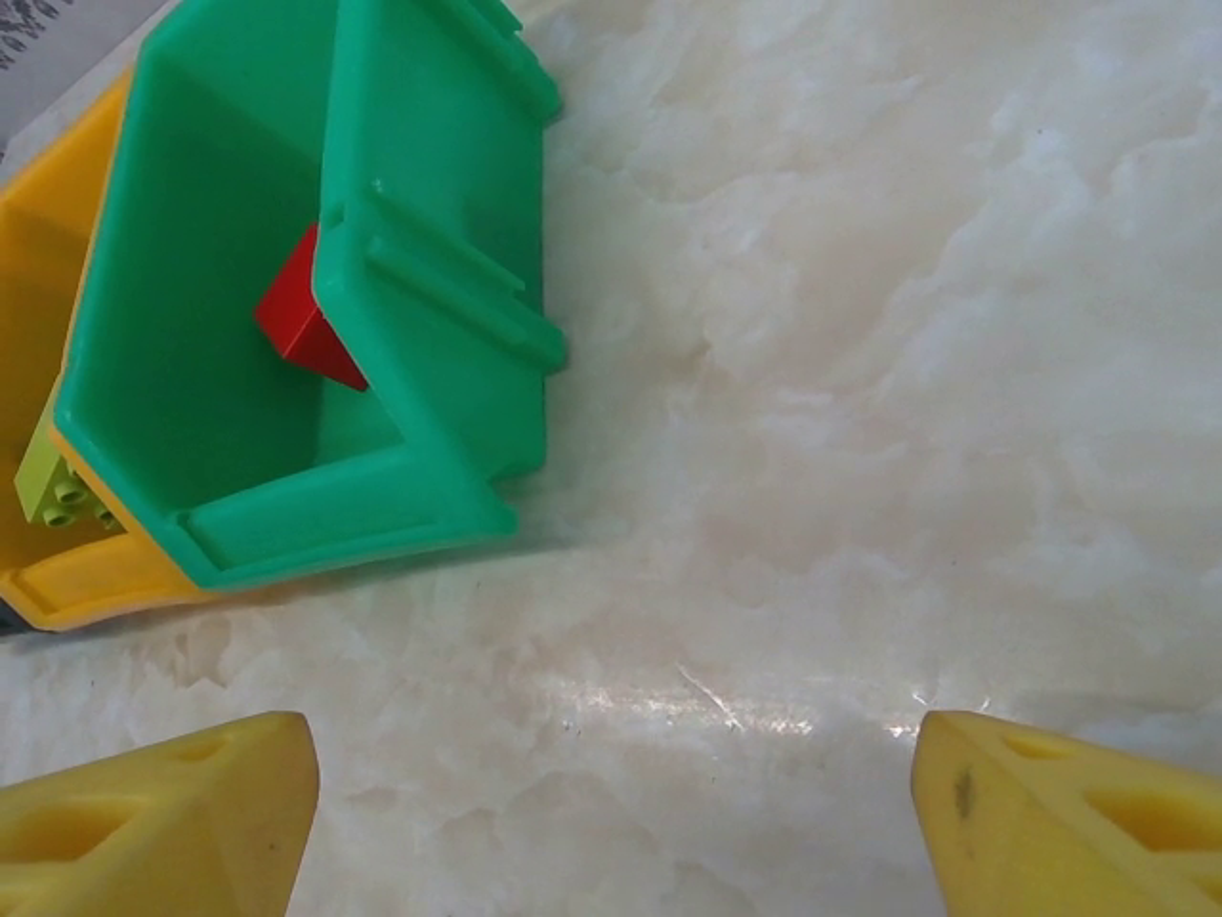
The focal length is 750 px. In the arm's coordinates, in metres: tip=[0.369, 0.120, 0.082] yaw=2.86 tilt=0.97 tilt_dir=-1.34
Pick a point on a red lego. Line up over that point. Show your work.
Red lego: at (291, 319)
Going straight down, the gripper lands at: (820, 746)
Gap right in the image ~ -0.142 m
Gap up in the image ~ 0.127 m
Image right, in the arm's axes = (cos(yaw), sin(yaw)) = (cos(2.86), sin(2.86)) = (-0.961, 0.278)
Image up, in the arm's axes = (-sin(yaw), cos(yaw)) = (-0.278, -0.961)
Move = gap right * image right + gap up * image up = -0.142 * (-0.961, 0.278) + 0.127 * (-0.278, -0.961) = (0.101, -0.162) m
New position = tip + move = (0.369, 0.120) + (0.101, -0.162) = (0.470, -0.042) m
Length of the move = sqrt(0.101**2 + (-0.162)**2) = 0.191 m
Lined up before the move (within 0.02 m)? 0.191 >= 0.02, so no
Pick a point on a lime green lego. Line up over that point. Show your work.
Lime green lego: at (52, 495)
Going straight down, the gripper lands at: (820, 746)
Gap right in the image ~ -0.247 m
Gap up in the image ~ 0.084 m
Image right, in the arm's axes = (cos(yaw), sin(yaw)) = (cos(2.86), sin(2.86)) = (-0.961, 0.278)
Image up, in the arm's axes = (-sin(yaw), cos(yaw)) = (-0.278, -0.961)
Move = gap right * image right + gap up * image up = -0.247 * (-0.961, 0.278) + 0.084 * (-0.278, -0.961) = (0.214, -0.149) m
New position = tip + move = (0.369, 0.120) + (0.214, -0.149) = (0.583, -0.029) m
Length of the move = sqrt(0.214**2 + (-0.149)**2) = 0.261 m
Lined up before the move (within 0.02 m)? 0.261 >= 0.02, so no
